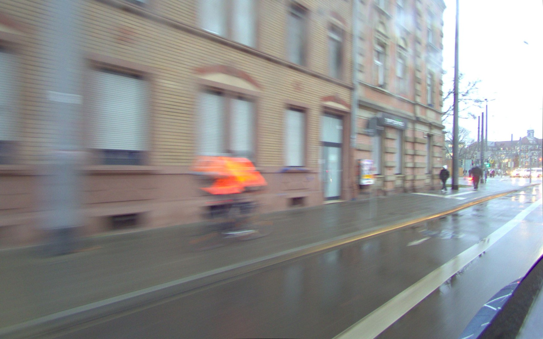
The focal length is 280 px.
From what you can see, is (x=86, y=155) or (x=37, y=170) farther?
(x=86, y=155)

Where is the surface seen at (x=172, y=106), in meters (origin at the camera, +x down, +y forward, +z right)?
(-1.33, 6.50, -2.22)

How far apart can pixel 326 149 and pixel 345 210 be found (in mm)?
2778

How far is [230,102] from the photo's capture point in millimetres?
7583

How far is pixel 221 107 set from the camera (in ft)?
24.8

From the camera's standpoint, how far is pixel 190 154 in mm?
6813

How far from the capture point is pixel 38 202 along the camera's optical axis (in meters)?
4.87

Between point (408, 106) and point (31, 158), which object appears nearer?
point (31, 158)

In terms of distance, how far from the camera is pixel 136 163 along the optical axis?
6.20 m

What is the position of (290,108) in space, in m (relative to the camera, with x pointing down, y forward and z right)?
(-1.85, 9.32, 0.74)

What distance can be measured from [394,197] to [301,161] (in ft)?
18.4

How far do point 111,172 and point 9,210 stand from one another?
63.5 inches

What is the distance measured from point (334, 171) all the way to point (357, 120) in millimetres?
2437

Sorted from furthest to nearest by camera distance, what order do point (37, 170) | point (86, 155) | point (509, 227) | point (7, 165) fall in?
point (509, 227)
point (86, 155)
point (37, 170)
point (7, 165)

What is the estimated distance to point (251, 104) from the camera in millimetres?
8254

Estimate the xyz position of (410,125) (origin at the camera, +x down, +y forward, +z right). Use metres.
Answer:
(-2.12, 15.29, 7.79)

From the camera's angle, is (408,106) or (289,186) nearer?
(289,186)

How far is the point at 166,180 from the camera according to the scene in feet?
21.1

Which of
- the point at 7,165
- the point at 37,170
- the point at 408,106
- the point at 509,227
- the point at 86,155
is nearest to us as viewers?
the point at 7,165

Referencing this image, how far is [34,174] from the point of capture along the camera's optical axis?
488 cm

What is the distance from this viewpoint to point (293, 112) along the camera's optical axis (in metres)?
9.48

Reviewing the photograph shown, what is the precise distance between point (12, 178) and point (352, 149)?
33.8 feet

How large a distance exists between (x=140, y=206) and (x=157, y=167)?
891 mm
